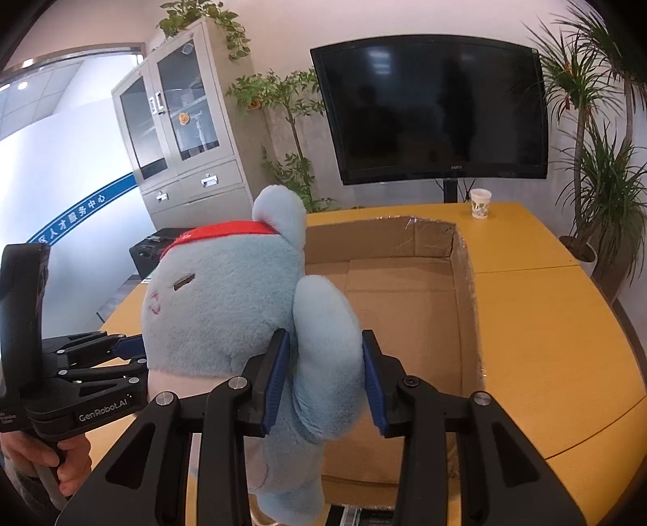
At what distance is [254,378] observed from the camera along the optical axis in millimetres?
81

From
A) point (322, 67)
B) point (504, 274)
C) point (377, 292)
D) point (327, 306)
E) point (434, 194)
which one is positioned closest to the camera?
point (327, 306)

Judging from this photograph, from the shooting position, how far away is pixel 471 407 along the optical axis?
0.059 metres

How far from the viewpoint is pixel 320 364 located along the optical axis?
98 millimetres

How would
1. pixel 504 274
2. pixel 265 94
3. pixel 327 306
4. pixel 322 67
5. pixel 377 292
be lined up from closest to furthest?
pixel 327 306 → pixel 377 292 → pixel 504 274 → pixel 322 67 → pixel 265 94

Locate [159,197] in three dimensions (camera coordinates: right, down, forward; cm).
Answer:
(-97.7, -41.8, 123.7)

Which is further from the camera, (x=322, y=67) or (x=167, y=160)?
(x=167, y=160)

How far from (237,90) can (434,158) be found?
0.981 meters

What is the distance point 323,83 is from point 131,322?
1.159 m

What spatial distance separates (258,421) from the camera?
6.1 cm

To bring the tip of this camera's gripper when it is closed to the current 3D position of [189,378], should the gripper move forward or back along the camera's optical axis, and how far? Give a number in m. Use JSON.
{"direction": "back", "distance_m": 0.024}

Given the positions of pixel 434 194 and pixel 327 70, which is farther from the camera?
pixel 434 194

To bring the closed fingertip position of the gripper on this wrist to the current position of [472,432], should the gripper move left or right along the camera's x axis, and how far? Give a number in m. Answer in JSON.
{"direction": "right", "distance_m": 0.044}

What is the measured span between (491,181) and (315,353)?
138.8 centimetres

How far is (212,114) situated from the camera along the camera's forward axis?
912 millimetres

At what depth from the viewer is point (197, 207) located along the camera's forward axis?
1.220 meters

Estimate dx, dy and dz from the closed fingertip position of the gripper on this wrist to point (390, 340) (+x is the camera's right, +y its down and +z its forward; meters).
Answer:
(0.089, 0.060, 0.176)

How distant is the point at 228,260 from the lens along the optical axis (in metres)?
0.125

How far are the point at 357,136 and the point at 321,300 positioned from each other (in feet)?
3.525

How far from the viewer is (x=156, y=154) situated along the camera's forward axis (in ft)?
3.583

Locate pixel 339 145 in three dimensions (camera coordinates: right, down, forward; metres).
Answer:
(0.083, -0.551, 1.034)

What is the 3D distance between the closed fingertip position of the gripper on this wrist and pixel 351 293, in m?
0.249

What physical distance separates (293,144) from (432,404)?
57.51 inches

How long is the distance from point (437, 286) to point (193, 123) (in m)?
1.286

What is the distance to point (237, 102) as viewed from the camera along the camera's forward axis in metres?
0.959

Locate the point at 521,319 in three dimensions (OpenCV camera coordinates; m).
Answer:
(0.356, 0.095, 0.327)

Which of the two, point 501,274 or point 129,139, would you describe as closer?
point 501,274
